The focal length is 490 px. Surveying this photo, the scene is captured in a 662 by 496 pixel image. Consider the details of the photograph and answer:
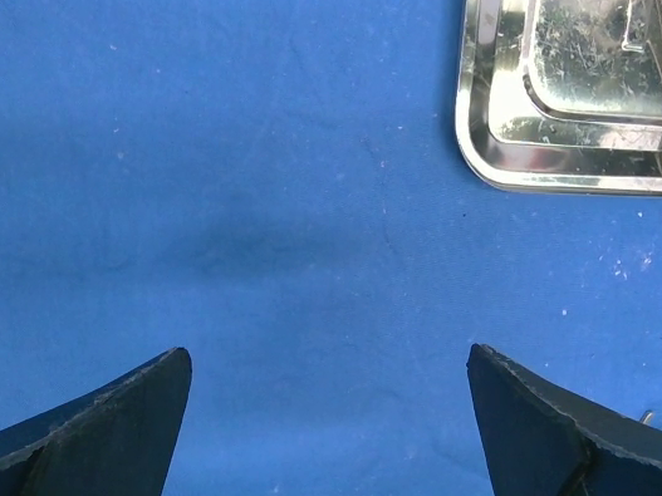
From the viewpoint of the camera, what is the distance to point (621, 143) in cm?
24.1

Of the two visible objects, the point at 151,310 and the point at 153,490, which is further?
the point at 151,310

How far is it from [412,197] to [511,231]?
0.183 ft

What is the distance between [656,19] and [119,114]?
249mm

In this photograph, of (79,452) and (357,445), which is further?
(357,445)

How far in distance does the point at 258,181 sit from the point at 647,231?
0.679 feet

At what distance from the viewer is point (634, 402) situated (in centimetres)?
27.1

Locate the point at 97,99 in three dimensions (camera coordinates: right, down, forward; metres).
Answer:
(-0.093, -0.059, 0.201)

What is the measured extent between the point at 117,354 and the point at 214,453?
0.222 ft

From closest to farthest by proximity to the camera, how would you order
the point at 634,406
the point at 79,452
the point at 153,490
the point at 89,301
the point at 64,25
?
the point at 79,452 → the point at 153,490 → the point at 64,25 → the point at 89,301 → the point at 634,406

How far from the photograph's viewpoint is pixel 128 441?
0.348 ft

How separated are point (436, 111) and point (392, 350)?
116 mm

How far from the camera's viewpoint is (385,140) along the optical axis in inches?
8.75

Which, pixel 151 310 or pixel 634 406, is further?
pixel 634 406

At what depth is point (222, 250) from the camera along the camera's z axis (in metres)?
0.220

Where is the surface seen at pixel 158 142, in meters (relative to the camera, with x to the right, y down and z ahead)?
(-0.071, -0.043, 0.208)

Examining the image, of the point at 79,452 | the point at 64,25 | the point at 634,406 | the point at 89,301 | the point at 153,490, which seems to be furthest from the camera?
the point at 634,406

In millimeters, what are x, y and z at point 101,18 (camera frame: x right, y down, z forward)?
(-88, -88, 196)

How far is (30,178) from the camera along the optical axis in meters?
0.203

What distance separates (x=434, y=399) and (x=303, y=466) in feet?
0.248

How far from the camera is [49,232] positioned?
20.8 cm

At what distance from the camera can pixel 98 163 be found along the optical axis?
20.6cm

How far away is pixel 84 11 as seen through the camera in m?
0.195
